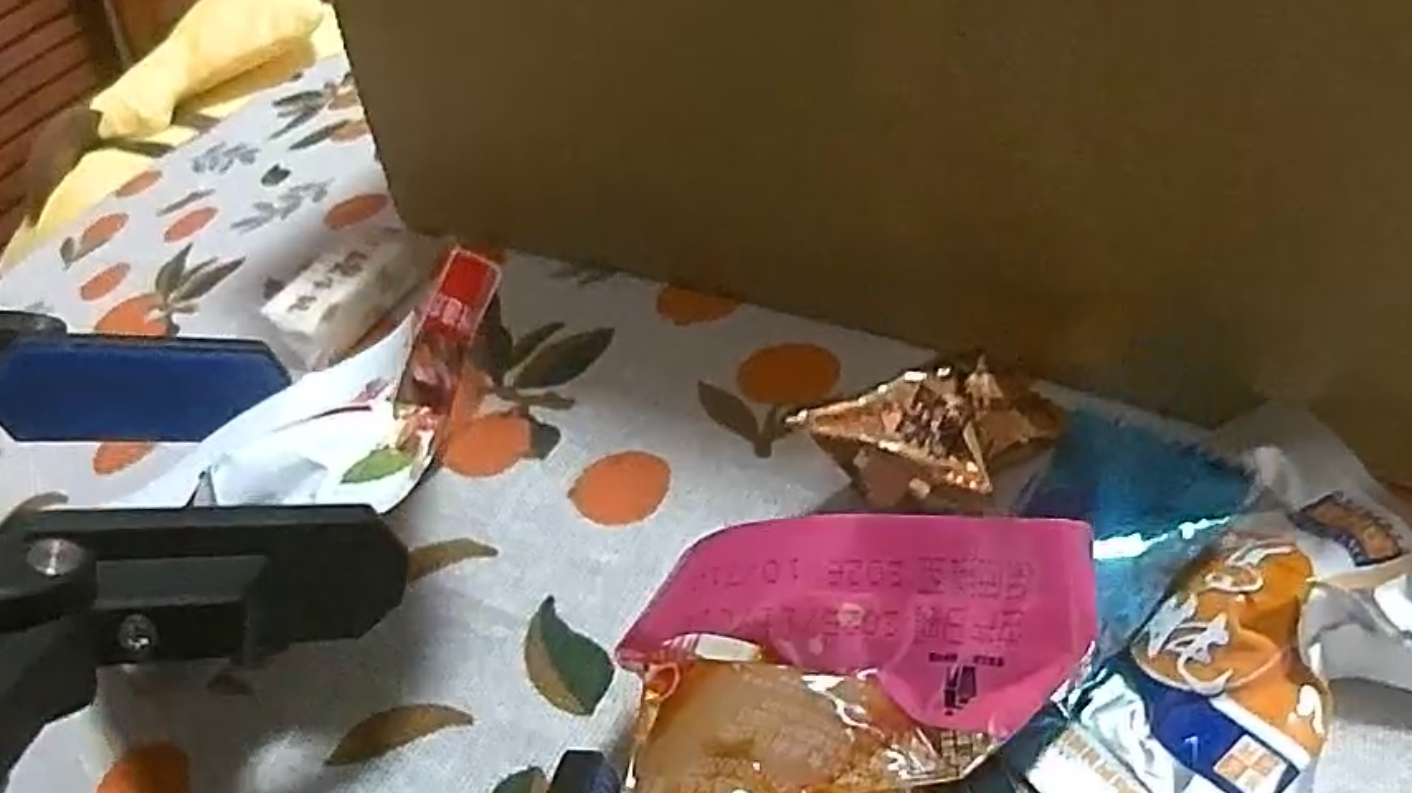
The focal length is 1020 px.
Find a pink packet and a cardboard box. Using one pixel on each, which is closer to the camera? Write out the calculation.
Pink packet: pixel (965, 618), depth ~ 11.3 cm
Cardboard box: pixel (1184, 73), depth ~ 13.7 cm
Depths: 11.3 < 13.7
Answer: pink packet
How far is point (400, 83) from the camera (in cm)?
22.7
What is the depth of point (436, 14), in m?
0.204
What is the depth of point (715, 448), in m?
0.191
